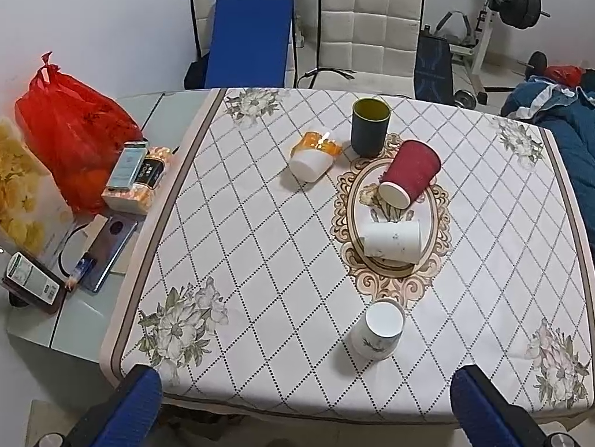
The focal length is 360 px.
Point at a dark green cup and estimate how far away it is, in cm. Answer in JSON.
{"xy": [369, 126], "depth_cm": 60.6}
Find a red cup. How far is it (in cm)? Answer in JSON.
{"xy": [410, 173], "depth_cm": 58.0}
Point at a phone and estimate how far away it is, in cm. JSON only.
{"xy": [108, 255], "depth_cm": 59.3}
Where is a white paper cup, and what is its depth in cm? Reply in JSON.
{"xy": [391, 241], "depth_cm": 53.1}
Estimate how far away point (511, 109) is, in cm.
158.3
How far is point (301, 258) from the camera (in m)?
0.586
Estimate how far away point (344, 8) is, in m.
1.100
